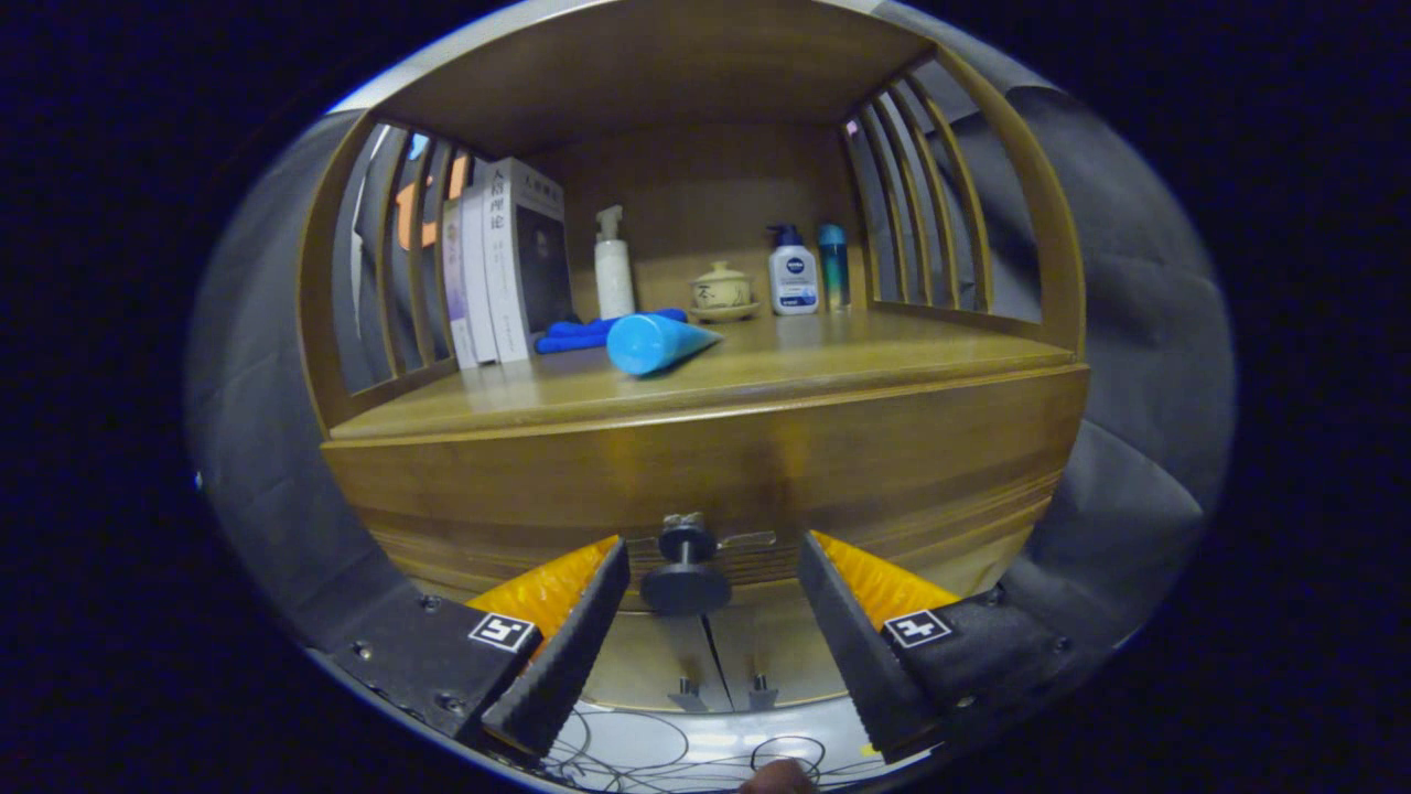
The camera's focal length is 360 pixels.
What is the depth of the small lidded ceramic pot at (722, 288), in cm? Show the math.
Physical size ≈ 7.1 cm
Opposite edges: (691, 292), (754, 292)
Size in pixels = 754 − 691 = 63 px
Depth = focal length × physical size ÷ size in pixels = 360 × 7.1 ÷ 63 = 40.6 cm
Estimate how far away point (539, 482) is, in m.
0.139
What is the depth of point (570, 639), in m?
0.069
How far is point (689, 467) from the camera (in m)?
0.138
